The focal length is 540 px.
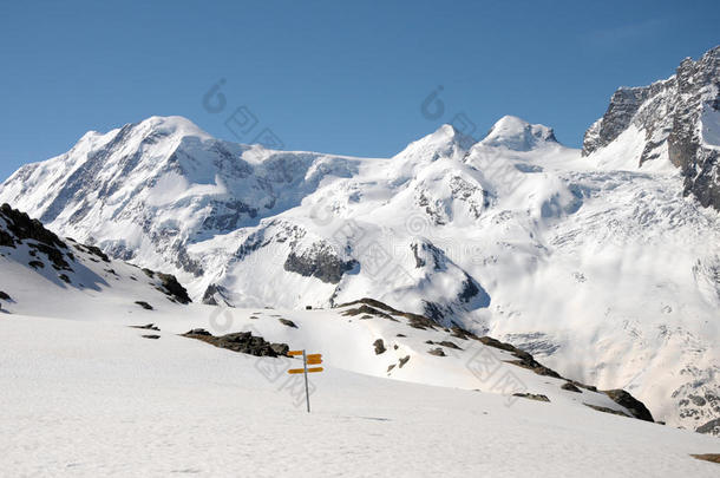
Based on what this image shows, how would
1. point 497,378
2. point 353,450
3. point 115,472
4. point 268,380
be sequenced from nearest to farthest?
point 115,472 → point 353,450 → point 268,380 → point 497,378

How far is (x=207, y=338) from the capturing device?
186ft

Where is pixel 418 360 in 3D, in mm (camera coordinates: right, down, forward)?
(7732, 16088, 71500)

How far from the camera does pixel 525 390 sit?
58.2m

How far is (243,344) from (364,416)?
30.0 meters

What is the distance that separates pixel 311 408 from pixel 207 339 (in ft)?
105

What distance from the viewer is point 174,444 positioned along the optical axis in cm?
1723

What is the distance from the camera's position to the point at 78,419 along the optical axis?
64.6 feet

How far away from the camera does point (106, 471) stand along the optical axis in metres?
14.3

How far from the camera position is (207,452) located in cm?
1647

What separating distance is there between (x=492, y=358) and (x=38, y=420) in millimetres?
64995

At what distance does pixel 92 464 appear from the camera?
14758mm

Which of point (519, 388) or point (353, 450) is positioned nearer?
point (353, 450)

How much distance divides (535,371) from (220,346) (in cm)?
4200

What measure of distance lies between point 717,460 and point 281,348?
4140 cm

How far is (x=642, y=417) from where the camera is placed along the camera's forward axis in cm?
6781

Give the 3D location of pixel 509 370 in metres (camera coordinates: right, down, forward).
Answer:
(19.02, 16.69, 68.81)

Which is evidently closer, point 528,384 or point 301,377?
point 301,377

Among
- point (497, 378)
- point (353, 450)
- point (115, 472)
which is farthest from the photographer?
point (497, 378)

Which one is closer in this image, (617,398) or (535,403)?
(535,403)

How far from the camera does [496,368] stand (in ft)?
226

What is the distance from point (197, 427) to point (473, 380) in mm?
47631

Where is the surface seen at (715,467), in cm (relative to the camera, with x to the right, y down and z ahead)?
(1356, 873, 2059)
